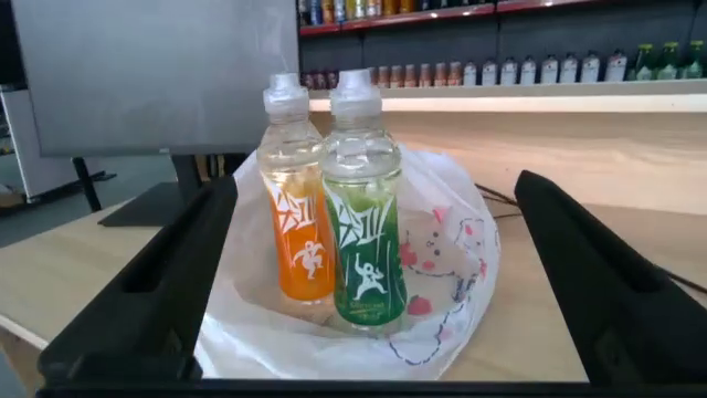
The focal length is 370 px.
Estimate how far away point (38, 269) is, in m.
0.515
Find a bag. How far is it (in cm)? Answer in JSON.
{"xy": [271, 337], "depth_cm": 29.6}
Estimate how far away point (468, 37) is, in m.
1.793
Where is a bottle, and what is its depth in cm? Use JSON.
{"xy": [291, 153], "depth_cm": 31.1}
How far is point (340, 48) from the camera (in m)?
2.036
